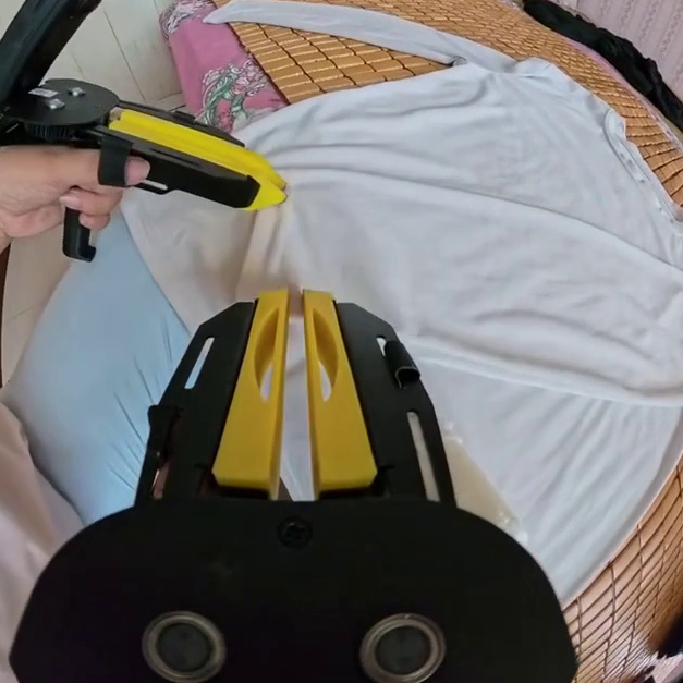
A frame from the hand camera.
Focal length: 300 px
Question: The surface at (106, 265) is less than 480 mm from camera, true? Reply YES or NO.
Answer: YES

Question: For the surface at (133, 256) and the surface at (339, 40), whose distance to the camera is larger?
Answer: surface at (339, 40)

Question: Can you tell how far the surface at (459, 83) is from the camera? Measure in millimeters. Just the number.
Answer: 253

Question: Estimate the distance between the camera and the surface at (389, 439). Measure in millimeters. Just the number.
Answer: 71

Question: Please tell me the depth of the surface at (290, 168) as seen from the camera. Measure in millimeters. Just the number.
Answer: 217

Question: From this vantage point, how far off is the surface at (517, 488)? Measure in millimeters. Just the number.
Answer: 167

